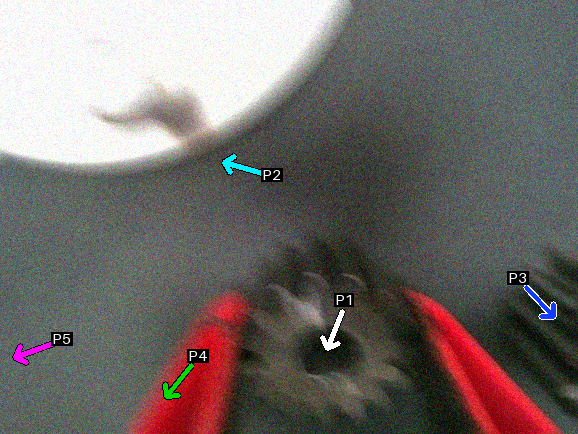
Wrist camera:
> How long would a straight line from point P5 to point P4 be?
85mm.
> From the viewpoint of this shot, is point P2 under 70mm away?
No.
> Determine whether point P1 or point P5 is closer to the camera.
Point P1.
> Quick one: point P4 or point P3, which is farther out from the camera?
Point P3.
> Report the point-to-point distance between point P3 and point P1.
67mm.
